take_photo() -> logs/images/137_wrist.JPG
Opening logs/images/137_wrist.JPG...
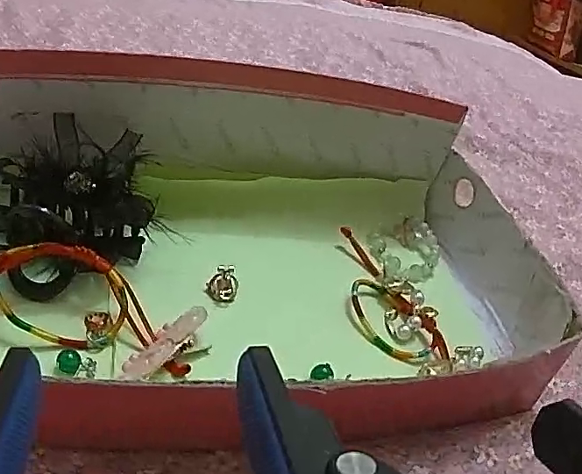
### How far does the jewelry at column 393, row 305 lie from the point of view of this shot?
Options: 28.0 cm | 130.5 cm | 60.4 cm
28.0 cm

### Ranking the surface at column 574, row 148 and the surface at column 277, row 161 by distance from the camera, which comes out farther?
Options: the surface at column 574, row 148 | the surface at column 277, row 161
the surface at column 574, row 148

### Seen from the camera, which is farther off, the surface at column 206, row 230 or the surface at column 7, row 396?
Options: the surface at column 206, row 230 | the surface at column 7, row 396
the surface at column 206, row 230

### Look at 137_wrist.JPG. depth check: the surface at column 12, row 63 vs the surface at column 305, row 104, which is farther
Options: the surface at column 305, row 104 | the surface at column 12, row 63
the surface at column 305, row 104

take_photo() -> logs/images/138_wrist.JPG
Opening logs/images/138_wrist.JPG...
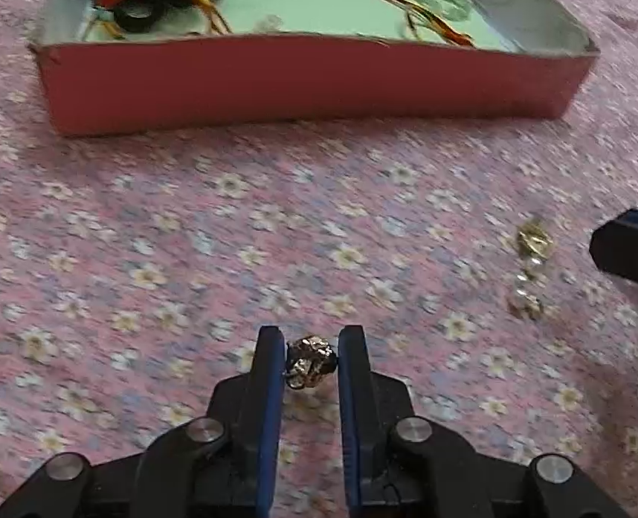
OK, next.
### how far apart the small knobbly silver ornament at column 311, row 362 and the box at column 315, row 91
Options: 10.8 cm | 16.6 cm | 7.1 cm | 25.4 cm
10.8 cm

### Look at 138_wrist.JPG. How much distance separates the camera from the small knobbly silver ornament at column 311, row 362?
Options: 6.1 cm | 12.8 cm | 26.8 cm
12.8 cm

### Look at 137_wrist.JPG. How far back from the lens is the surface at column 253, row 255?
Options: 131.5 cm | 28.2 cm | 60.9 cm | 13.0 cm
28.2 cm

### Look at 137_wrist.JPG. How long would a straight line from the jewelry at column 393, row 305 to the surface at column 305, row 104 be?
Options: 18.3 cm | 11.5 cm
11.5 cm

